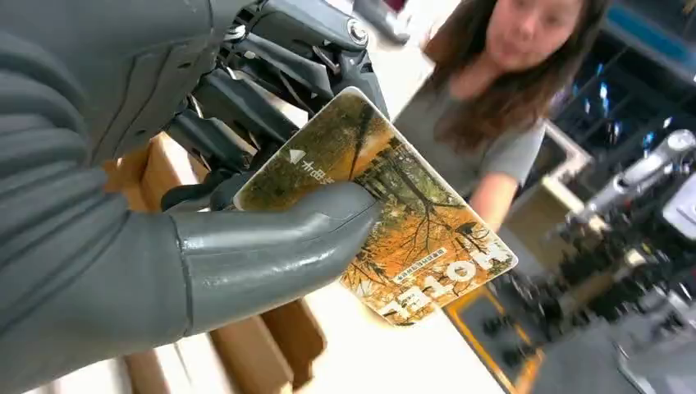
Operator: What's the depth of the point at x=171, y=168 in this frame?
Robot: 29.0 centimetres
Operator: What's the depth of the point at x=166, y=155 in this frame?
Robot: 29.2 centimetres
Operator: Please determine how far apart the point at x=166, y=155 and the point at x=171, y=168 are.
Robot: 1.3 centimetres
